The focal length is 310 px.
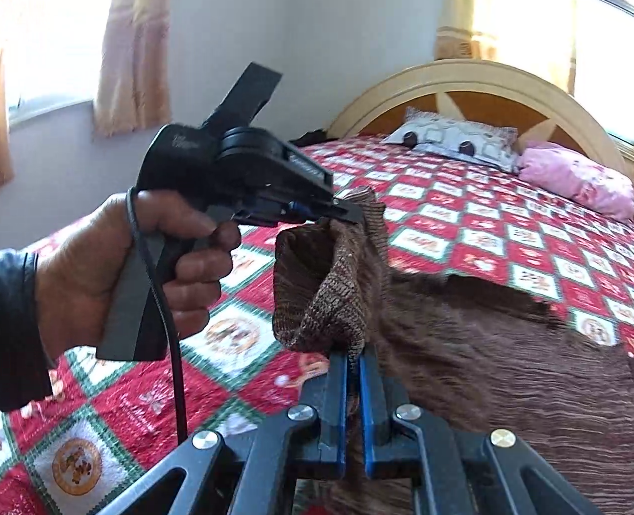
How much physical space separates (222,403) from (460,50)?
5.933ft

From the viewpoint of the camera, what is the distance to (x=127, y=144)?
1.19 metres

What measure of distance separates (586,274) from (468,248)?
0.25 m

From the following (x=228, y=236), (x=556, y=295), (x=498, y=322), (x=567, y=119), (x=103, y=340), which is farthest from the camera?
(x=567, y=119)

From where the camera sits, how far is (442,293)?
1.025 feet

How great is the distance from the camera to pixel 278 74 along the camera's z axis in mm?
192

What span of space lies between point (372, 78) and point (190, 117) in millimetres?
1077

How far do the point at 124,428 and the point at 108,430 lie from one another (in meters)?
0.01

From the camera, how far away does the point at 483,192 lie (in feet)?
2.54

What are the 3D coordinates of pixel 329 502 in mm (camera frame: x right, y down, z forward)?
(4, 147, 141)

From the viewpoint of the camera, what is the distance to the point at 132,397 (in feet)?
0.66

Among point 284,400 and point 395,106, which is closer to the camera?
point 284,400

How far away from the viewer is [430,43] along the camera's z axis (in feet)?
4.42

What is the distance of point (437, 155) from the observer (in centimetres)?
123.4

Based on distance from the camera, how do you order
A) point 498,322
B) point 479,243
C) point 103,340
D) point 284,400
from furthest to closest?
point 479,243 → point 498,322 → point 284,400 → point 103,340

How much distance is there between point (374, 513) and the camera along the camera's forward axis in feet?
0.42

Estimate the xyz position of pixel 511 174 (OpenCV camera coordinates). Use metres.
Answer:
(0.824, -0.373, 1.094)

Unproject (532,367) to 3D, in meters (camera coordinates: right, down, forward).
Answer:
(0.200, 0.102, 0.222)

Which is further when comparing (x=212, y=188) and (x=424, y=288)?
(x=424, y=288)

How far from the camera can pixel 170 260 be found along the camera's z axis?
0.15m

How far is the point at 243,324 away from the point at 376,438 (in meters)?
0.24

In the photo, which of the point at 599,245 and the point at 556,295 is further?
the point at 599,245

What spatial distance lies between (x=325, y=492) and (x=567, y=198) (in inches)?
51.90
